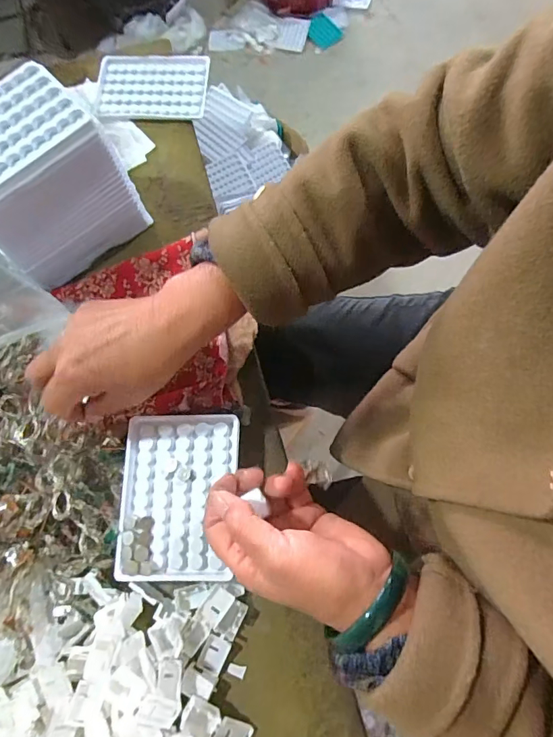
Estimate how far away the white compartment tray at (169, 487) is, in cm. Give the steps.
Opposite edges: (179, 414), (178, 582)
Real size ≈ 13.9 cm
Size in the image = √((179 − 178)² + (582 − 414)²) = 168 px
Focal length ≈ 430 px
Depth = focal length × real size / size in the image = 430 × 13.9 / 168 = 35.6 cm
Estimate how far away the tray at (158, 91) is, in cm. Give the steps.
Opposite edges: (96, 88), (207, 89)
Real size ≈ 13.0 cm
Size in the image = √((207 − 96)² + (89 − 88)²) = 111 px
Depth = focal length × real size / size in the image = 430 × 13.0 / 111 = 50.4 cm
